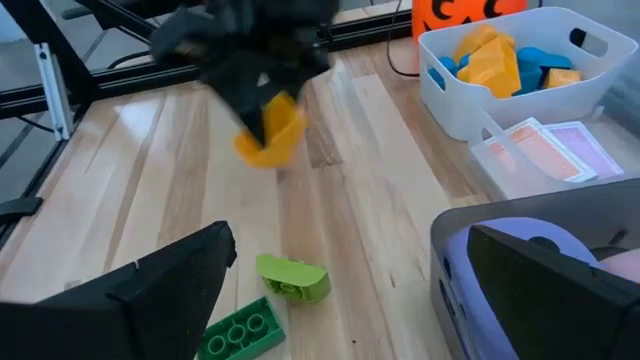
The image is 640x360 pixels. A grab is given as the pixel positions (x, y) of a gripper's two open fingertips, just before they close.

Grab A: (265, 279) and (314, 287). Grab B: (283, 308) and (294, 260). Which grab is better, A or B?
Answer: B

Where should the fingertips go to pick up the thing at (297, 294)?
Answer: [[254, 268], [337, 293]]

